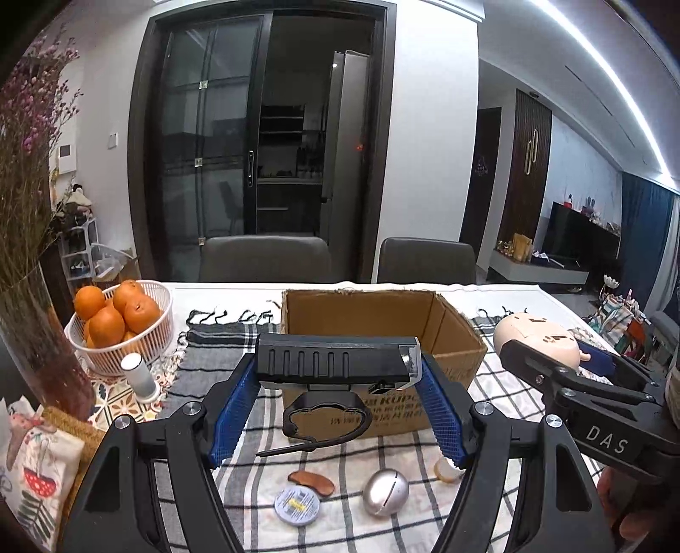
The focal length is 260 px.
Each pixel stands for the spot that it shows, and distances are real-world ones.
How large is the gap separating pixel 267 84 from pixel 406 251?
327.1 cm

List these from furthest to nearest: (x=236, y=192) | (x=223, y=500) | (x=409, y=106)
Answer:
(x=236, y=192)
(x=409, y=106)
(x=223, y=500)

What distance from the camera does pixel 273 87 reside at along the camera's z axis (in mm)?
2563

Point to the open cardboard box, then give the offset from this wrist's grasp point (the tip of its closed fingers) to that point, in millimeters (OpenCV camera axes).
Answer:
(451, 326), offset (162, 18, 211)

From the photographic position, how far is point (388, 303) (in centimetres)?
37.9

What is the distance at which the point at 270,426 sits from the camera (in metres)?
0.317

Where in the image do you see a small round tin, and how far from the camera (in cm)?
[297,504], 20.7 cm

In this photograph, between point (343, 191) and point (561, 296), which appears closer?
point (343, 191)

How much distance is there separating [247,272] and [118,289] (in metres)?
0.369

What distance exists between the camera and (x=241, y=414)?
87 mm

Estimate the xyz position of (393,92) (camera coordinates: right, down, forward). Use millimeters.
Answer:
(315, -1095, 1135)

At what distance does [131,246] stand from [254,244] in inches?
50.62

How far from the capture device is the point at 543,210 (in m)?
2.372

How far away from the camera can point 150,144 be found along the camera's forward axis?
1.137m

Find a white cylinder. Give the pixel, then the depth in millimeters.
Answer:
[140,376], 290 millimeters

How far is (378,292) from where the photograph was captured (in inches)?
14.55

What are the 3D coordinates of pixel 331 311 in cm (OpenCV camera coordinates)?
(-0.8, 3.1, 37.1)

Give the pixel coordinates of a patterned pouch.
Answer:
(37,468)

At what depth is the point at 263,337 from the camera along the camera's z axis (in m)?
0.106

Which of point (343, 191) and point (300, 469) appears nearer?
point (300, 469)

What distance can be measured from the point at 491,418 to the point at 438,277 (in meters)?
0.800
